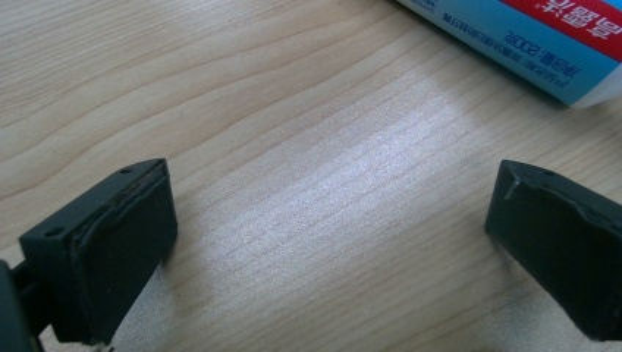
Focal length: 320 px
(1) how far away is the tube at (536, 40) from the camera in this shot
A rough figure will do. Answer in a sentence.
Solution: The image puts the tube at (536, 40) at a depth of 10 cm.
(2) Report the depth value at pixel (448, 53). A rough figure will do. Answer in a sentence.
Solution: Measured from the camera, pixel (448, 53) is 12 cm away.
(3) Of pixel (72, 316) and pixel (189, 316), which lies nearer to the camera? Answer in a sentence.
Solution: The nearer to the camera, of pixel (72, 316) and pixel (189, 316), is pixel (72, 316).
